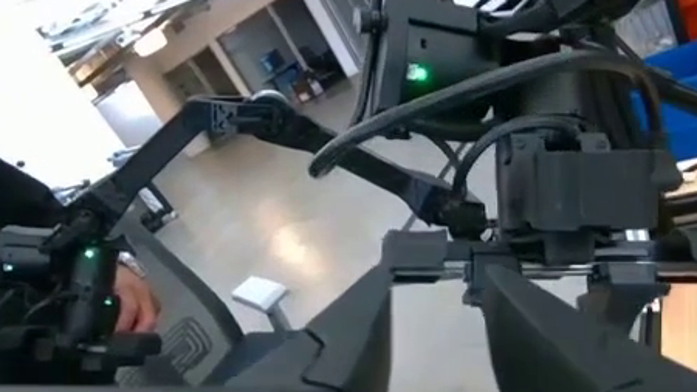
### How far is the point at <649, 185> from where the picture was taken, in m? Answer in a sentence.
The distance from the camera to the point at <649, 185> is 0.184 m.

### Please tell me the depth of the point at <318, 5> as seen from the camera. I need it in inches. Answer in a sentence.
Relative to the camera, the point at <318, 5> sits at a depth of 224.5 in.

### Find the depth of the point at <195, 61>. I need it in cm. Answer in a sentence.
From where the picture was taken, the point at <195, 61> is about 588.6 cm away.

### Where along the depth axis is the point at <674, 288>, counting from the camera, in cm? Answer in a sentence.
The point at <674, 288> lies at roughly 51.0 cm from the camera.

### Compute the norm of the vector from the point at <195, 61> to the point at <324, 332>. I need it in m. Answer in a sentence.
The straight-line distance between the point at <195, 61> and the point at <324, 332> is 6.257 m.

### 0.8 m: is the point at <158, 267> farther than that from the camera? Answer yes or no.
yes

